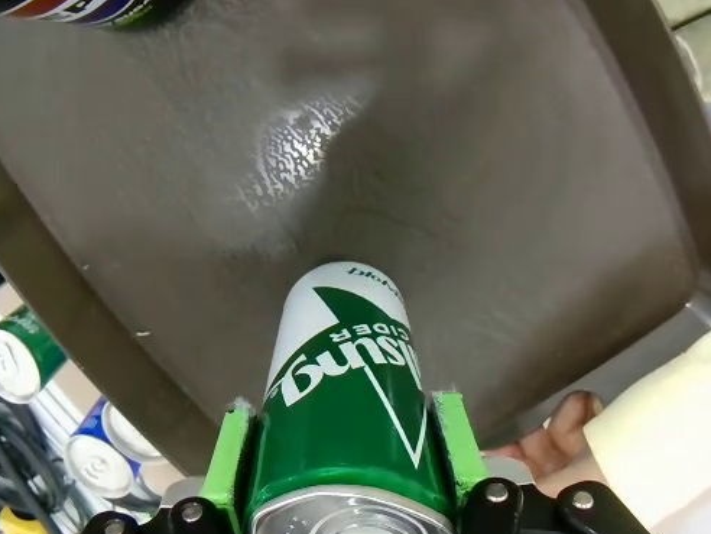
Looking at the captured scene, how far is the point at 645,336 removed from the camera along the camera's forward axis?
0.859ft

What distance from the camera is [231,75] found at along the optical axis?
215 millimetres

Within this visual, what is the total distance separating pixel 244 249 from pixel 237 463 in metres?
0.142

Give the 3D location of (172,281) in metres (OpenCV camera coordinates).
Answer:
(-0.089, 0.006, 0.246)

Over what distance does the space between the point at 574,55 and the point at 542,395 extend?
179 millimetres

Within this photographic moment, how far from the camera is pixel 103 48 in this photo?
0.206m

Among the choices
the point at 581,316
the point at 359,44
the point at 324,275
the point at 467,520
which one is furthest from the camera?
the point at 581,316

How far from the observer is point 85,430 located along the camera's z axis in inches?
11.47

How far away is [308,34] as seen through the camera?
0.210 m

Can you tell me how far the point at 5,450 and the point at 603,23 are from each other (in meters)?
0.829

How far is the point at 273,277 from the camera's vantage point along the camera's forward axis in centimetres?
24.7

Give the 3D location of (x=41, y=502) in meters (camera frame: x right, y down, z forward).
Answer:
(-0.489, 0.352, 0.651)

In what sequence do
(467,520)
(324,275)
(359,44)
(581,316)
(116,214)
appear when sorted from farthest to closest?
(581,316), (116,214), (359,44), (324,275), (467,520)

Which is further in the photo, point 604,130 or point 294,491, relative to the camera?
point 604,130

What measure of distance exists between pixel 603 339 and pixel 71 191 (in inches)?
11.16

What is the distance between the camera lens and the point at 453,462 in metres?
0.112

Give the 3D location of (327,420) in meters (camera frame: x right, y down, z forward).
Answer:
(-0.006, 0.034, 0.113)

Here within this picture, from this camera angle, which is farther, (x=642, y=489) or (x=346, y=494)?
(x=642, y=489)

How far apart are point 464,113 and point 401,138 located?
0.030 metres

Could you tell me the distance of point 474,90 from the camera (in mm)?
218

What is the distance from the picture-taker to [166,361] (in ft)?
0.858

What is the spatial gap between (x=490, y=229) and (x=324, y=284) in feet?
0.334

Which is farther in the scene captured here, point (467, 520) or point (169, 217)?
point (169, 217)
